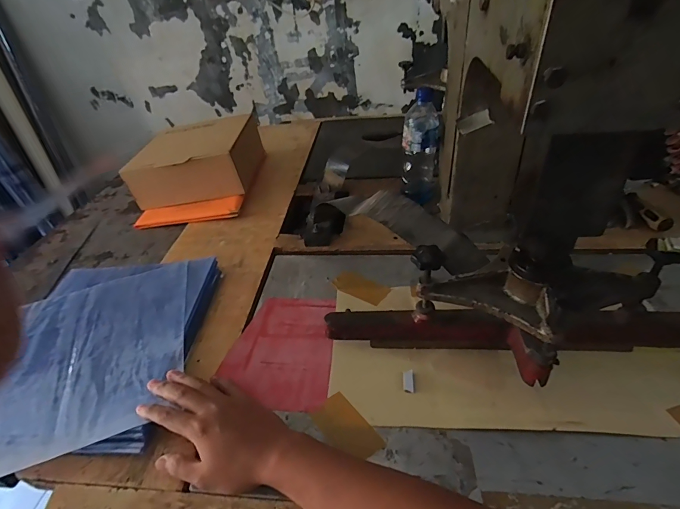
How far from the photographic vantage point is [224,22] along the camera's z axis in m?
1.565

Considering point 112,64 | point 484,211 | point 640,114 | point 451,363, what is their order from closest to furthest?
point 640,114
point 451,363
point 484,211
point 112,64

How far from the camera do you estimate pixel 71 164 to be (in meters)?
1.890

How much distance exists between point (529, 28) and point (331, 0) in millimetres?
1459

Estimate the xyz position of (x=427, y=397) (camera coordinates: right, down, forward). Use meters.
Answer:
(0.105, 0.173, 0.448)

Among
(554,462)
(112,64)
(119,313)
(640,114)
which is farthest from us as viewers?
(112,64)

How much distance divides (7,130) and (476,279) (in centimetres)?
216.1

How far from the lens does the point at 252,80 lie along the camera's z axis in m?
1.700

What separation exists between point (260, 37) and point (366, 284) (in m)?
1.423

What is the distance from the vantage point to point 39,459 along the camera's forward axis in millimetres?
420

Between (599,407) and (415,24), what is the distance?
150.3cm

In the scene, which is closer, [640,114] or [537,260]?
[640,114]

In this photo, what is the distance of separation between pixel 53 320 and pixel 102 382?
0.185 metres

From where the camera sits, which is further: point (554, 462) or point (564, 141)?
point (554, 462)

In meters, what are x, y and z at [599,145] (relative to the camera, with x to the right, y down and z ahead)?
(0.192, -0.081, 0.275)

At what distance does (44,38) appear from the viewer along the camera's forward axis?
1679mm

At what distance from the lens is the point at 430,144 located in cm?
71.1

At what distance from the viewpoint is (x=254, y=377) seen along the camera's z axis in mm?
492

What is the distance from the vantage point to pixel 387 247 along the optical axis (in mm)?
681

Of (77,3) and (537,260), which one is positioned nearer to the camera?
(537,260)

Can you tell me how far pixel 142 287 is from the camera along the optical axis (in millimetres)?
615

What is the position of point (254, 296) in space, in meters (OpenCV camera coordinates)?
(-0.142, 0.070, 0.616)

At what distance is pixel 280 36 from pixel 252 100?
31.5 centimetres
